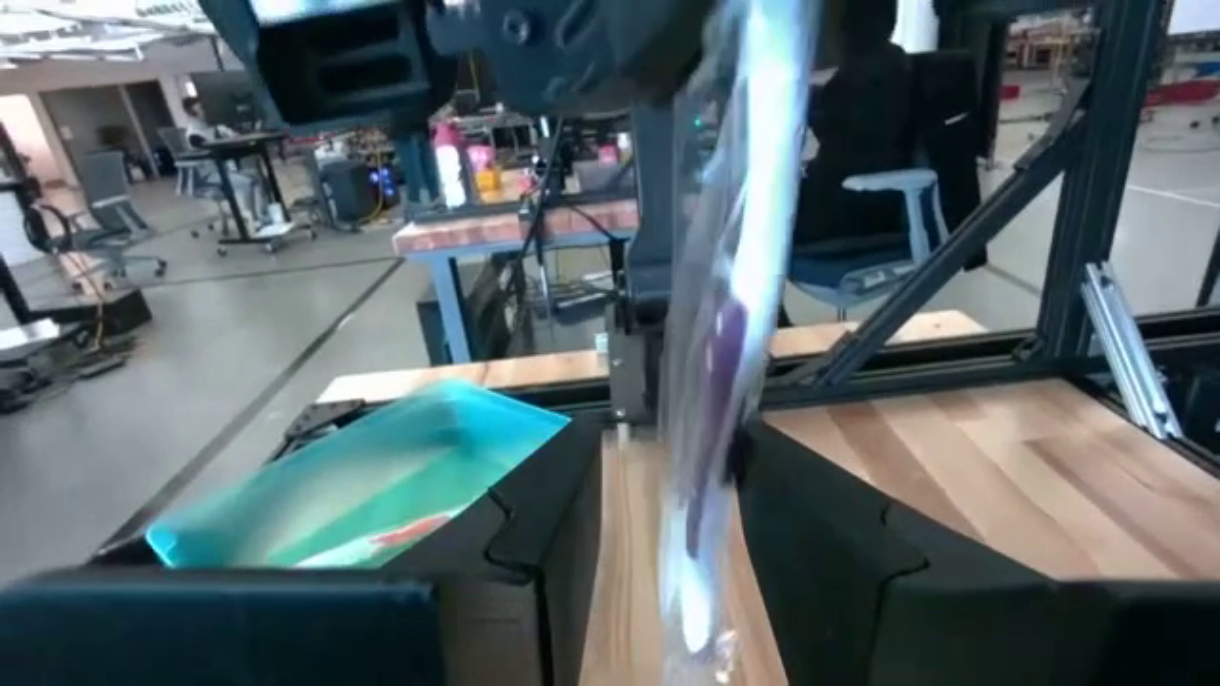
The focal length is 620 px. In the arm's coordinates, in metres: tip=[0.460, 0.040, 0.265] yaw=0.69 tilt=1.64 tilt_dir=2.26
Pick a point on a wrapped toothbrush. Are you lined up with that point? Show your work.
Wrapped toothbrush: pixel (734, 363)
Spot straight below the gripper: (670, 455)
Offset right in the picture ≈ 0.010 m
Offset up in the picture ≈ -0.020 m (measured parallel to the ground, though from here the point appears above the landing spot)
Picture right, in the arm's axes = (cos(yaw), sin(yaw)) = (cos(0.69), sin(0.69)) = (0.771, 0.637)
Picture up, in the arm's axes = (-sin(yaw), cos(yaw)) = (-0.637, 0.771)
Move = offset right × picture right + offset up × picture up = 0.010 × (0.771, 0.637) + (-0.020) × (-0.637, 0.771) = (0.020, -0.009) m
New position = tip + move = (0.460, 0.040) + (0.020, -0.009) = (0.480, 0.031) m
Distance to move = √(0.020² + (-0.009)²) = 0.022 m
Lined up (within 0.02 m)? 0.022 ≥ 0.02, so no
